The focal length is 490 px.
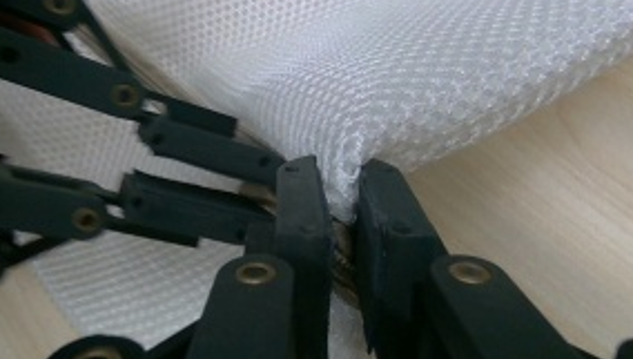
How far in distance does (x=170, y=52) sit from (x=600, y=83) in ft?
0.55

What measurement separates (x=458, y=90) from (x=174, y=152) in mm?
70

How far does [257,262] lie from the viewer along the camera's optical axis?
0.07 metres

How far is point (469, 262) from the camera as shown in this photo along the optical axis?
7.4 centimetres

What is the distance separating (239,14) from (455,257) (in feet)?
0.51

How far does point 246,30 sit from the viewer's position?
19.5 cm

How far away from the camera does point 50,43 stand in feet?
0.34

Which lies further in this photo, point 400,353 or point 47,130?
point 47,130

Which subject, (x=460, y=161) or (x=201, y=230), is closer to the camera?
(x=201, y=230)

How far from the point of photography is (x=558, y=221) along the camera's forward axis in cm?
17.0

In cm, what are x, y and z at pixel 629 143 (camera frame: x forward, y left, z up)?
(17.3, -10.9, 1.3)

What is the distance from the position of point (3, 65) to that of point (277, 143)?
6.8 cm

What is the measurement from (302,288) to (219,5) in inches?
6.16

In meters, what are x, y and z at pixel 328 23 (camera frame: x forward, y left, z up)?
(0.184, -0.005, 0.060)

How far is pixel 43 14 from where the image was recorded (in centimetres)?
9.6

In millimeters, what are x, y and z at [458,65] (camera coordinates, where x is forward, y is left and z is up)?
(122, -35, 28)

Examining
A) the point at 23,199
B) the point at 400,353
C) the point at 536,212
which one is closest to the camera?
the point at 400,353

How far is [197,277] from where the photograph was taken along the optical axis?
144mm

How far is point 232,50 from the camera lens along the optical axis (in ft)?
0.63

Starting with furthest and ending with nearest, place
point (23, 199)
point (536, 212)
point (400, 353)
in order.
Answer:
point (536, 212)
point (23, 199)
point (400, 353)

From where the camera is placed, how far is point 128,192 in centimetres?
11.6

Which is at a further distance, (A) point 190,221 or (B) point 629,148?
(B) point 629,148

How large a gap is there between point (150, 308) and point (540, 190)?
0.14m
